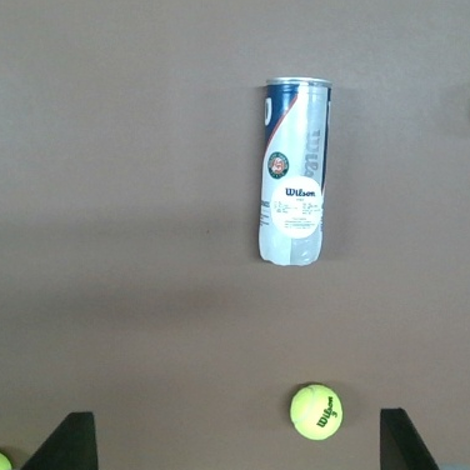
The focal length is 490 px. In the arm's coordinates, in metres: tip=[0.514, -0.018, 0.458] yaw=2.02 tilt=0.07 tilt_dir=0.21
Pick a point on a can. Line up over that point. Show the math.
Can: pixel (296, 100)
Where the gripper would land: (263, 229)
Offset right in the picture ≈ 0.038 m
Offset up in the picture ≈ 0.141 m
Picture right, in the arm's axes = (cos(yaw), sin(yaw)) = (cos(2.02), sin(2.02)) = (-0.434, 0.901)
Picture up, in the arm's axes = (-sin(yaw), cos(yaw)) = (-0.901, -0.434)
Move = offset right × picture right + offset up × picture up = 0.038 × (-0.434, 0.901) + 0.141 × (-0.901, -0.434) = (-0.144, -0.027) m
New position = tip + move = (0.514, -0.018) + (-0.144, -0.027) = (0.370, -0.045) m
Distance to move = √((-0.144)² + (-0.027)²) = 0.147 m
Lined up already (within 0.02 m)? 0.147 ≥ 0.02, so no
